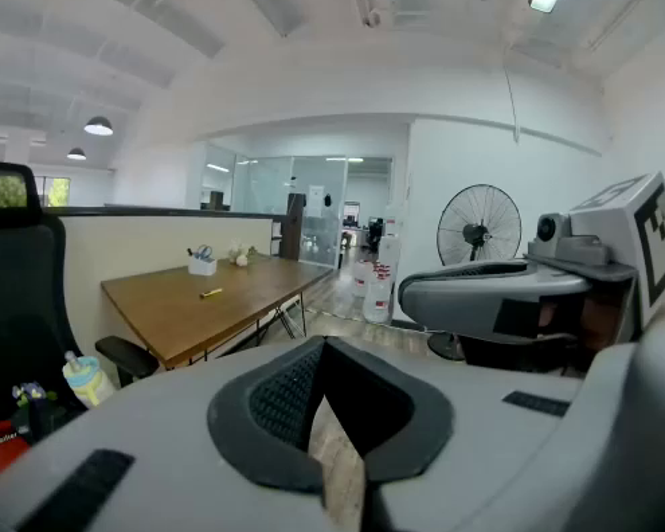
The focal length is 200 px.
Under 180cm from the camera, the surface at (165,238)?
yes

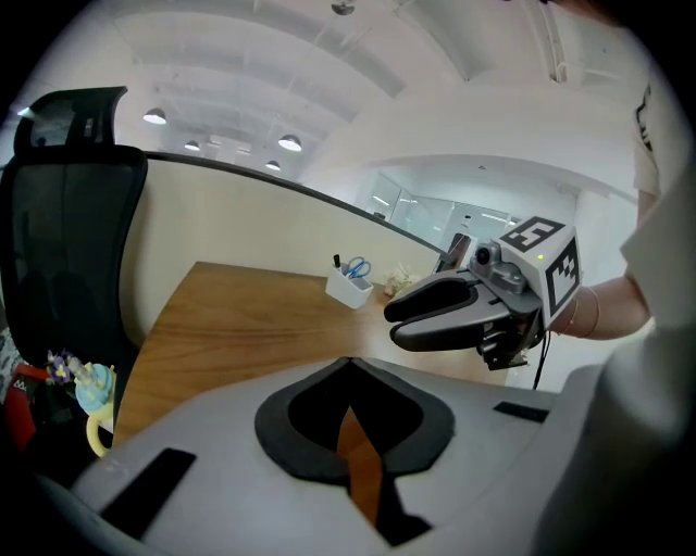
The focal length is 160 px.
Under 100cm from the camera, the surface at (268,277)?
yes

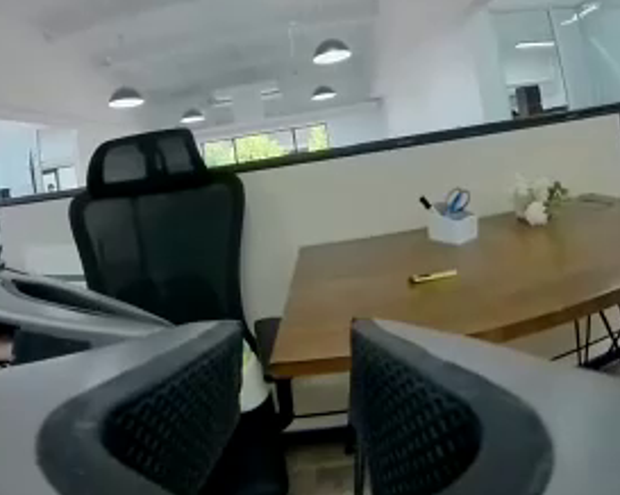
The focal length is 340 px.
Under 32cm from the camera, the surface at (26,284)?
yes

